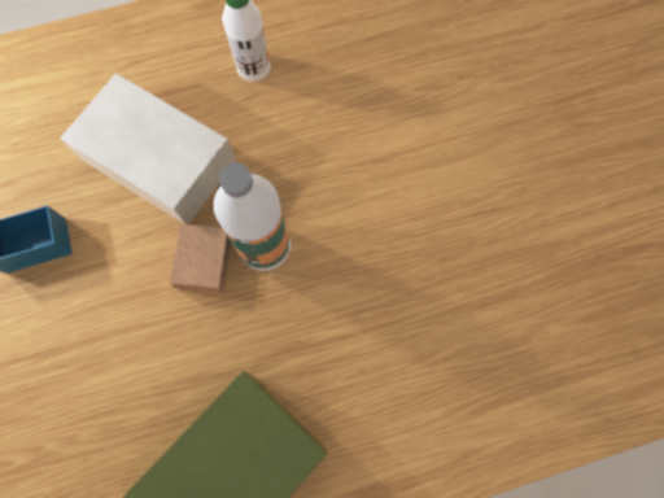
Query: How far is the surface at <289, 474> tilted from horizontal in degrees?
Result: 0
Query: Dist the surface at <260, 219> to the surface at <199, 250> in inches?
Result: 6.5
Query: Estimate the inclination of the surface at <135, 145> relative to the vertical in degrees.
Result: 90
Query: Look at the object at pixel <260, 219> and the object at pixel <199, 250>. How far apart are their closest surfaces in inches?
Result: 0.4
